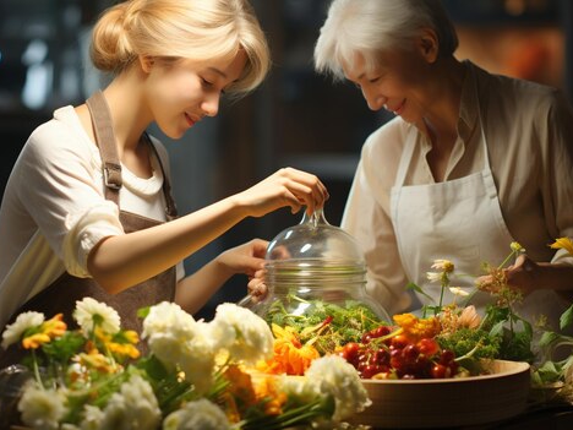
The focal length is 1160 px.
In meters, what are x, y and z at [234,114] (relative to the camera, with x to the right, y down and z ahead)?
(-0.24, -0.47, 5.42)

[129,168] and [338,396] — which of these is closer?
[338,396]

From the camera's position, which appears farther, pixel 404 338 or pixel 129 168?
pixel 129 168

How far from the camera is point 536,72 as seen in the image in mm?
5214

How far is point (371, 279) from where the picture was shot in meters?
3.04

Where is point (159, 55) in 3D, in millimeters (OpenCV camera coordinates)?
(-262, -329, 2394)

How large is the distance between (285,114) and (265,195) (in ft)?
11.5

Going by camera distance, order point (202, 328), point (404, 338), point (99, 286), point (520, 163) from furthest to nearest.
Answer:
point (520, 163) > point (99, 286) > point (404, 338) > point (202, 328)

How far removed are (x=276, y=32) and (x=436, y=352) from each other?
3743mm

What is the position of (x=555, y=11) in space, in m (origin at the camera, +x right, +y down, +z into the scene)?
(1.20, -0.90, 5.16)

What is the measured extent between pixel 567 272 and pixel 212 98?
894 millimetres

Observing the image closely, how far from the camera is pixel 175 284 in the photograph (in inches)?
105

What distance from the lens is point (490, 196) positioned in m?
2.85

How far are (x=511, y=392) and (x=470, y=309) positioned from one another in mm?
317

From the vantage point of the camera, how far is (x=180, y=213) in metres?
5.23

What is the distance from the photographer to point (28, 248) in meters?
2.36

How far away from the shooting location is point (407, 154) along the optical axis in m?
2.99

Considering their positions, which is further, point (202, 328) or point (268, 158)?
point (268, 158)

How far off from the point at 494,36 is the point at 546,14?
0.83 ft

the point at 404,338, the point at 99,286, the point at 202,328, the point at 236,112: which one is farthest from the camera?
the point at 236,112

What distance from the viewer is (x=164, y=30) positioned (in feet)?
7.83

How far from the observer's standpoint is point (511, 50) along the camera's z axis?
526 centimetres

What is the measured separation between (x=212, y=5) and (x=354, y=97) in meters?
3.24
